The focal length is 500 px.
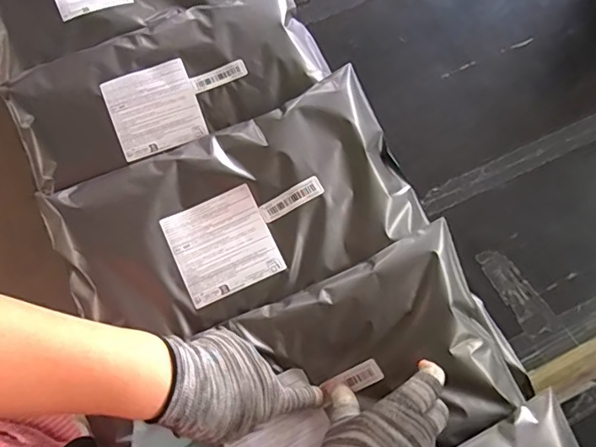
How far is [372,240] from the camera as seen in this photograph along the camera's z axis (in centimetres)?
52.6

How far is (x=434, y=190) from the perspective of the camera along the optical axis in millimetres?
649

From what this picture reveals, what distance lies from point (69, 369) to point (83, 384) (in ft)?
0.05

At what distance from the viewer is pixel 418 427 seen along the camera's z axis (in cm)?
41.0

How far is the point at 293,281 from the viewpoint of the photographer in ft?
1.67

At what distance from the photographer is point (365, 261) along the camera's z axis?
1.667 feet

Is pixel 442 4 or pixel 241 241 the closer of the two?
pixel 241 241

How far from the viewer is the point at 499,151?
683 millimetres

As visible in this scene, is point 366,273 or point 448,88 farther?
point 448,88

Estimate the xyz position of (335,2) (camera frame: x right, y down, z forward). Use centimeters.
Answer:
(5.4, -33.4, 75.6)

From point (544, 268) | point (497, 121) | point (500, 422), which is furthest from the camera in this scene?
point (497, 121)

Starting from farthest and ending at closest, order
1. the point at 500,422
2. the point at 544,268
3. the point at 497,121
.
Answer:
the point at 497,121 > the point at 544,268 > the point at 500,422

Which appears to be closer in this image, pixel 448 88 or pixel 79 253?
pixel 79 253

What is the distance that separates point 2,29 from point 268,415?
0.64 metres

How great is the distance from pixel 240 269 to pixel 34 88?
0.33 m

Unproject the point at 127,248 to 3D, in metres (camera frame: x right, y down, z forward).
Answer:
(-0.176, 0.026, 0.494)

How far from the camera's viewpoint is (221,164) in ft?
1.73

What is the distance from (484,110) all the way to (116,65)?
48.9 cm

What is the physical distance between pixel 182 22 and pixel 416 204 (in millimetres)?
365

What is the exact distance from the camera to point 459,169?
2.190ft

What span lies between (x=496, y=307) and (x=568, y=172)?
0.21 m

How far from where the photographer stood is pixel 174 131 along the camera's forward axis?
22.22 inches

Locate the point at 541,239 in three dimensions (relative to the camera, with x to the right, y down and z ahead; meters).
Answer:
(0.290, 0.019, 0.642)
